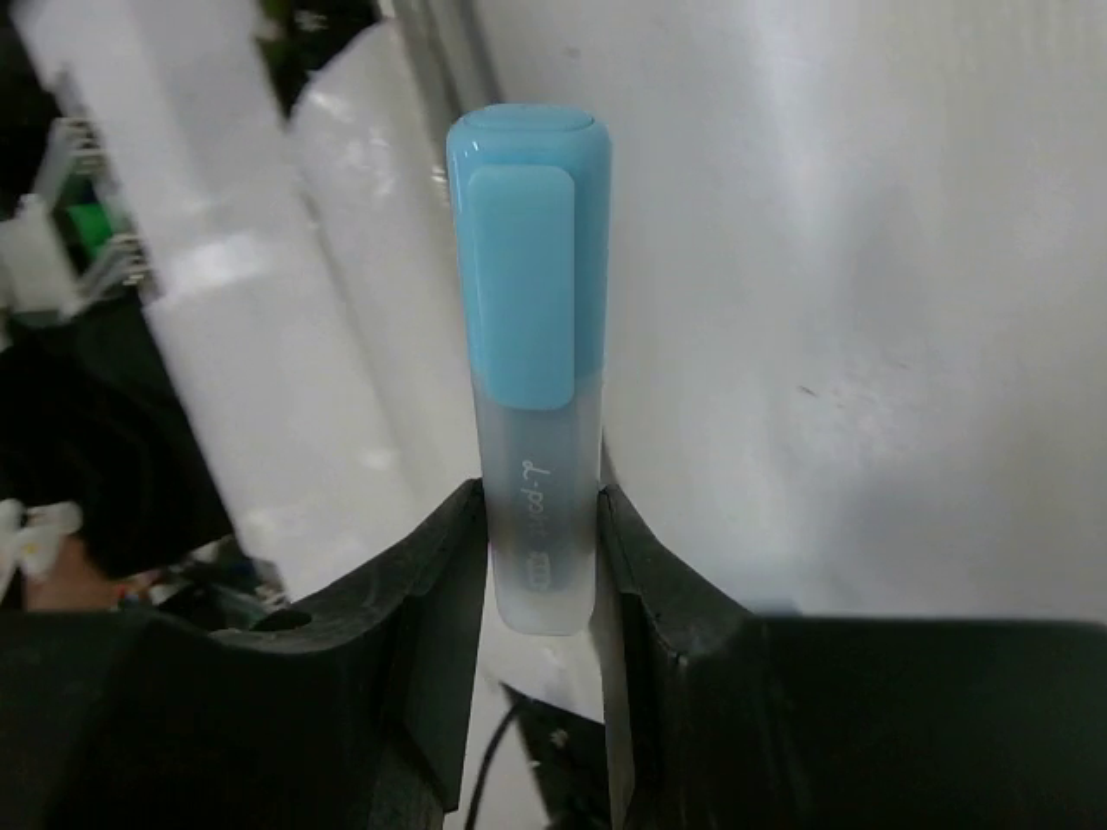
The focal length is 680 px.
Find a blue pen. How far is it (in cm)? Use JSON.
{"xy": [528, 165], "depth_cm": 8.9}
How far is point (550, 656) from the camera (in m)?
0.426
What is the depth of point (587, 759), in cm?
42.6
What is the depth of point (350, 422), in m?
0.513
